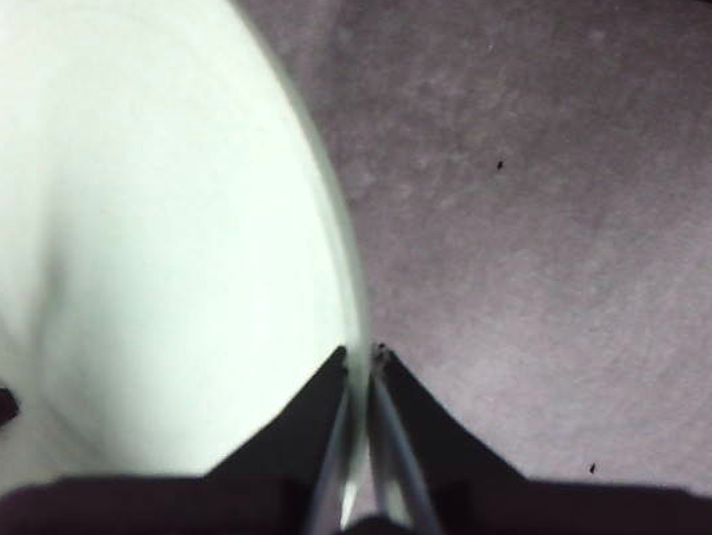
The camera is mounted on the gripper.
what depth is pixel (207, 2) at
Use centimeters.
12.8 centimeters
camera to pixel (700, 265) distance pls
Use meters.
0.290 meters
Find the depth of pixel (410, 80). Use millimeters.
332 millimeters
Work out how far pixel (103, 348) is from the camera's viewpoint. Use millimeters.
192 millimeters
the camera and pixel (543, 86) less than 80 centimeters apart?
yep
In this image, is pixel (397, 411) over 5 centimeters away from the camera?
yep
